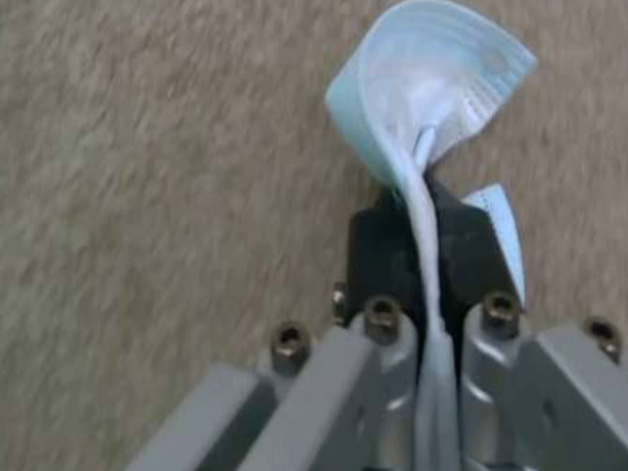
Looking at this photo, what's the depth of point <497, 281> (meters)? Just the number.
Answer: 0.099
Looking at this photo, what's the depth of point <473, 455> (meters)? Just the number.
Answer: 0.096
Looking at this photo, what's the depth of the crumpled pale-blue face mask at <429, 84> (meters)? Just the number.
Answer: 0.138
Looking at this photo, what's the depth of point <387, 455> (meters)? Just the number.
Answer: 0.093
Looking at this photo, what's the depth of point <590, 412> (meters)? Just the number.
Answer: 0.066
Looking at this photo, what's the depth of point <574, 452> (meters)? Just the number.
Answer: 0.071
